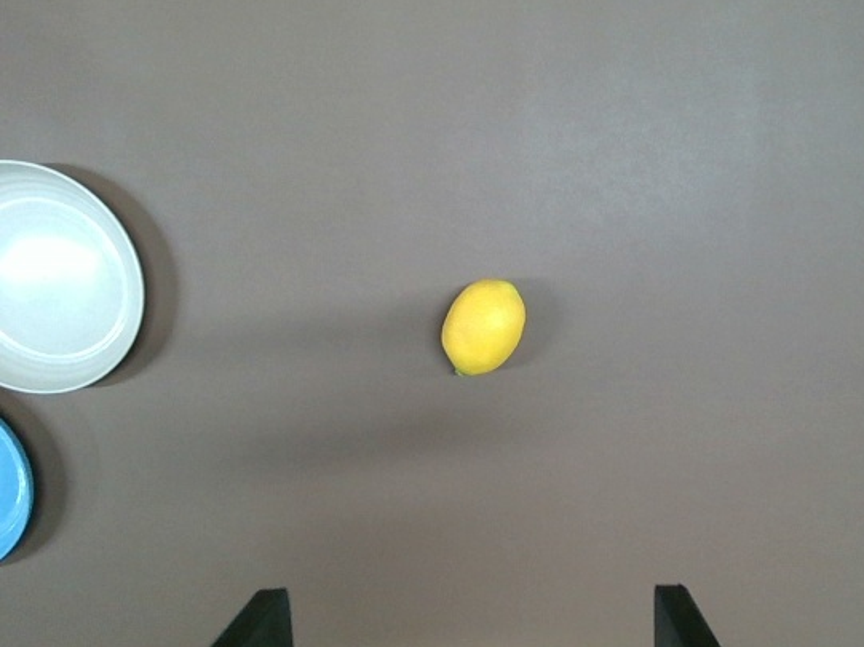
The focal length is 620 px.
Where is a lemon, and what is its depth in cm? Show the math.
Position in the image: (484, 323)
Edges: (483, 280), (483, 373)
Span in the image = 373 - 280 = 93 px
Real span ≈ 7.6 cm
Distance = focal length · real span / span in the image = 620 · 7.6 / 93 = 50.7 cm
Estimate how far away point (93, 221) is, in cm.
52.7
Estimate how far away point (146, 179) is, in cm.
52.8
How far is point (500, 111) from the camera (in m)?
0.514
